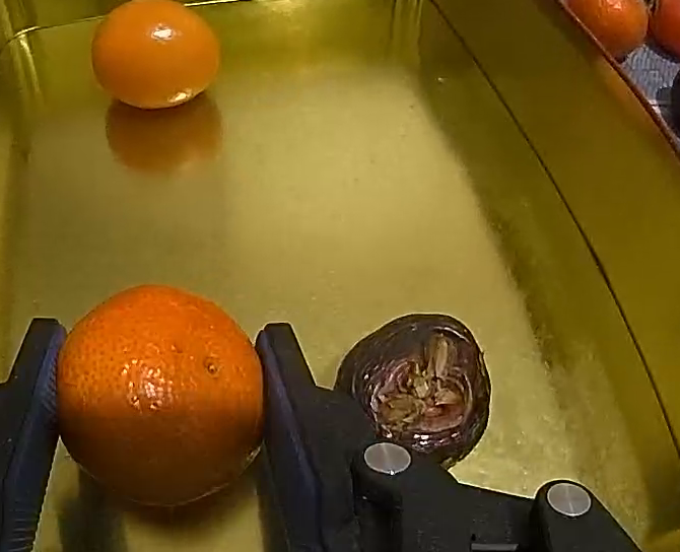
### Which is the more distant of point (x=403, y=142) and point (x=312, y=534)?
Point (x=403, y=142)

### Is point (x=115, y=548) at less than 5.2 cm from the camera? Return a boolean.
False

### Using depth, how far is point (x=631, y=414) from point (x=82, y=539)?
~14 cm

